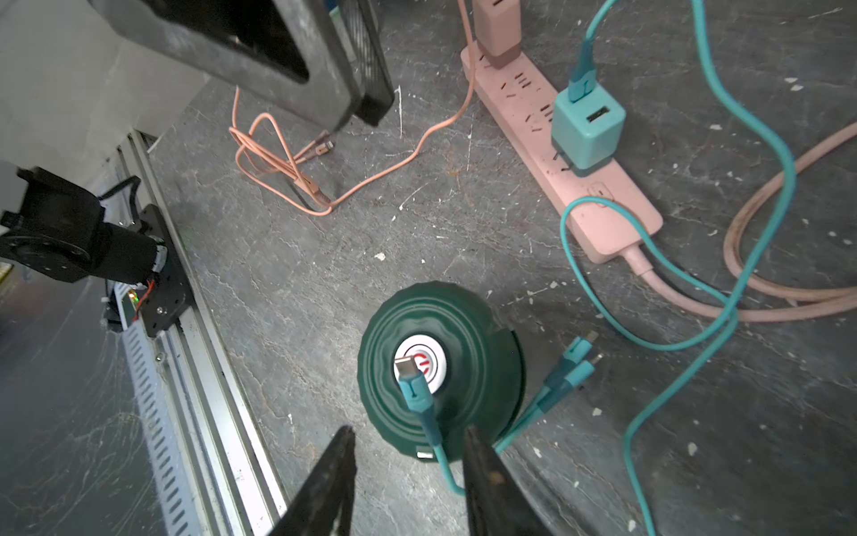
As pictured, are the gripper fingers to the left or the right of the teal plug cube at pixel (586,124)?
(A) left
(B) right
(A) left
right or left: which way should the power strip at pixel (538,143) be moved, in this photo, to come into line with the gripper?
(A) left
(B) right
(A) left
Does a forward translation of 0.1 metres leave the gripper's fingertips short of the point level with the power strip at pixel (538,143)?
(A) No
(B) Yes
(B) Yes
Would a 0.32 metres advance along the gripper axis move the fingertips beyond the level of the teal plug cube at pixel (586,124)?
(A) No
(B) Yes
(B) Yes
